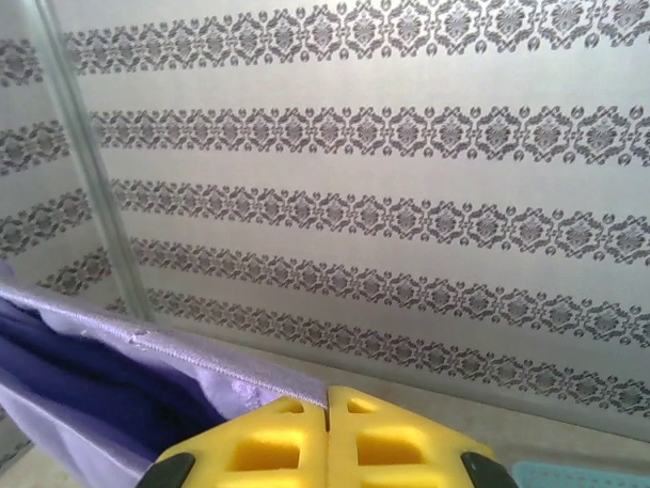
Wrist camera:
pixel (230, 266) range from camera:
0.847 m
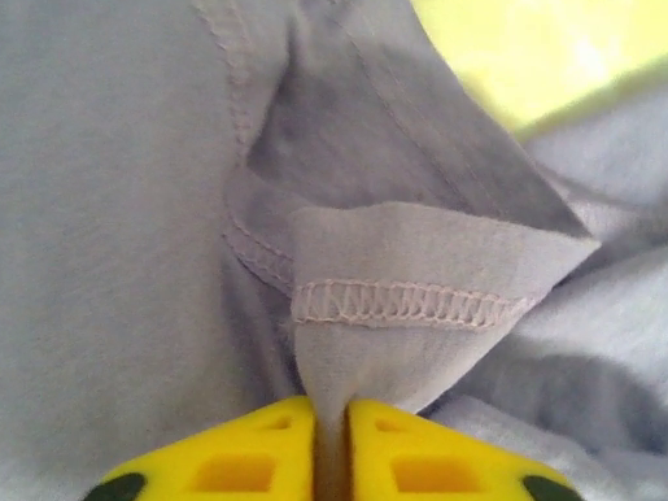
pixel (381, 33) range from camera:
0.131 m
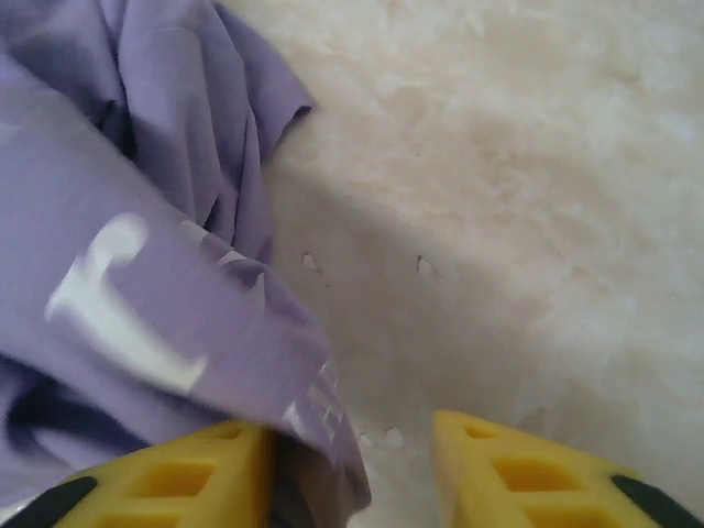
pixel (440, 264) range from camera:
0.192 m
